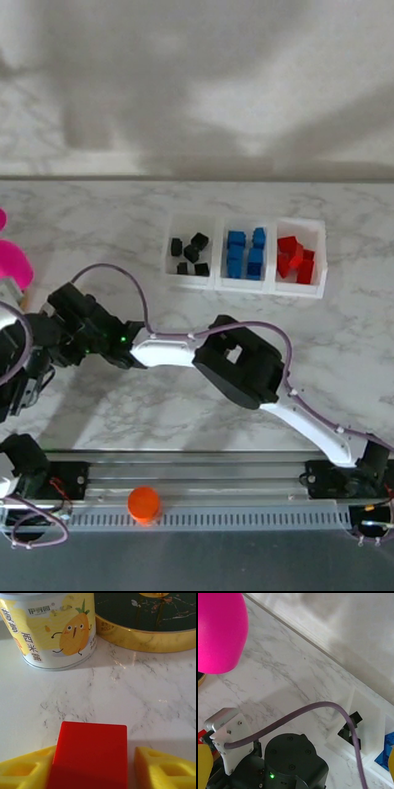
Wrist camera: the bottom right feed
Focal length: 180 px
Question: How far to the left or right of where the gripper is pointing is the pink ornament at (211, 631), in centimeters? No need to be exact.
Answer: 10 cm to the left.

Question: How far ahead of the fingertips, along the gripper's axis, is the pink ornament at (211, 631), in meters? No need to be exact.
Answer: 0.13 m more.

